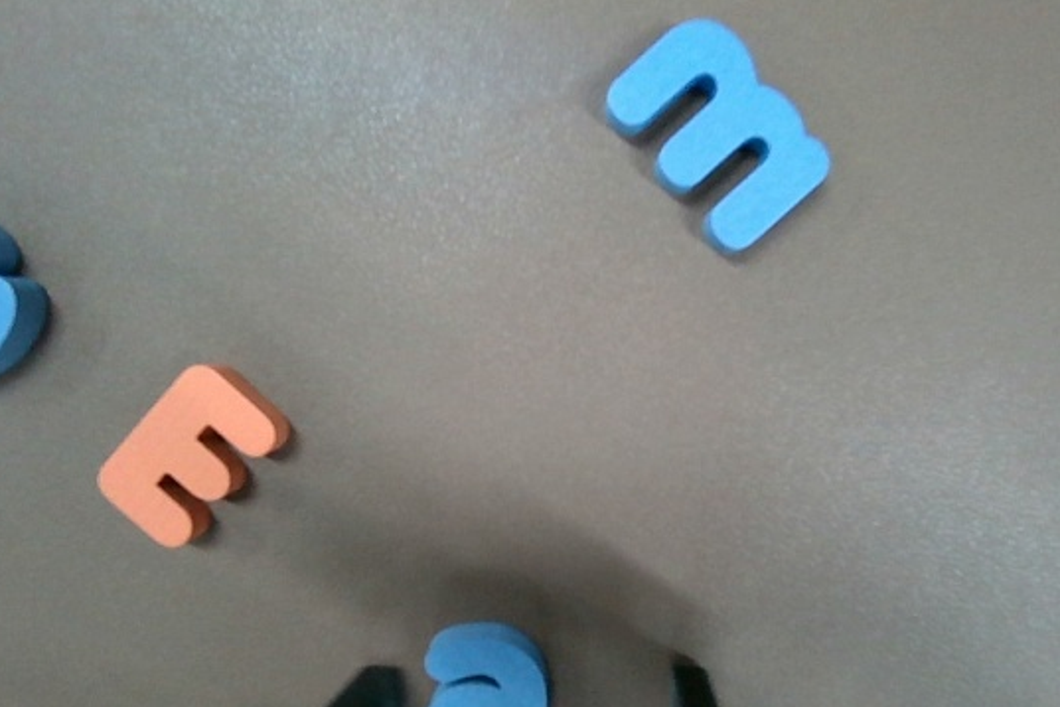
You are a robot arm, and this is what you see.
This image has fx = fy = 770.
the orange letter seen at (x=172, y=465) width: 2.1 centimetres
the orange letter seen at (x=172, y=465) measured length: 3.3 centimetres
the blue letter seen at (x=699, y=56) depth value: 13.0 centimetres
